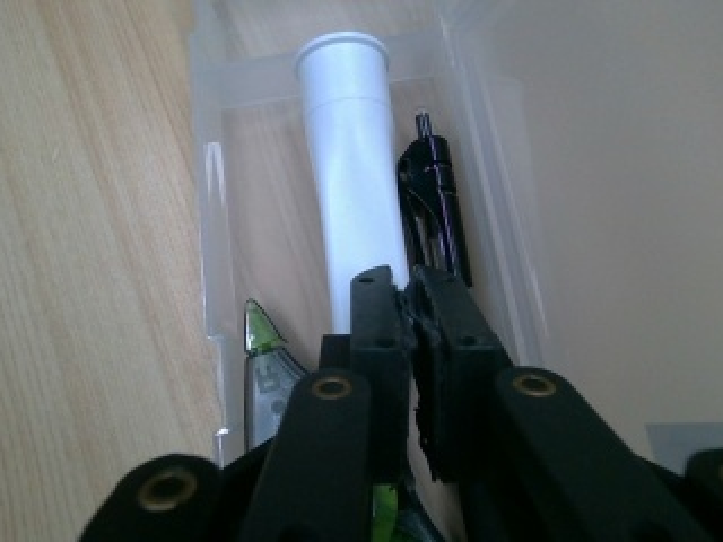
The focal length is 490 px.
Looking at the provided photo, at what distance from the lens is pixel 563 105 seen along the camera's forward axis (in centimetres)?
14.7

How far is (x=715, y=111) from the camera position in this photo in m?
0.14

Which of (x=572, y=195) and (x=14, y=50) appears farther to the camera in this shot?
(x=14, y=50)

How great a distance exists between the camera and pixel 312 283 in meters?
0.14

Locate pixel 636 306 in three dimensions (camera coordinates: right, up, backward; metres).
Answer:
(0.074, -0.009, -0.133)

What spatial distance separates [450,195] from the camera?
111 millimetres

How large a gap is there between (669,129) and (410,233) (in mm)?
88

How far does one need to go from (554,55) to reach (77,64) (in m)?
0.15

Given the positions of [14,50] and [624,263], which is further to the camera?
[14,50]

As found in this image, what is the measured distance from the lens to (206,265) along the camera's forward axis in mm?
141

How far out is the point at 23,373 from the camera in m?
0.14

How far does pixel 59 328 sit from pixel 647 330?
0.533ft

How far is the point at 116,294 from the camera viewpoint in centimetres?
14.0

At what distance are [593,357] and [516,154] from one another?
6.1cm

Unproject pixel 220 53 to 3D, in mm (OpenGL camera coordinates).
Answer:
(-45, 70, -157)

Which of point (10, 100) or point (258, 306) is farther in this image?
point (10, 100)

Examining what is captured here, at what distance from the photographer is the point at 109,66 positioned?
15.7 cm

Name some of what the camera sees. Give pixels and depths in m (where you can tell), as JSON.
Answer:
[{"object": "black pen", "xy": [437, 204], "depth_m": 0.110}, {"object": "white tube", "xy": [353, 170]}]
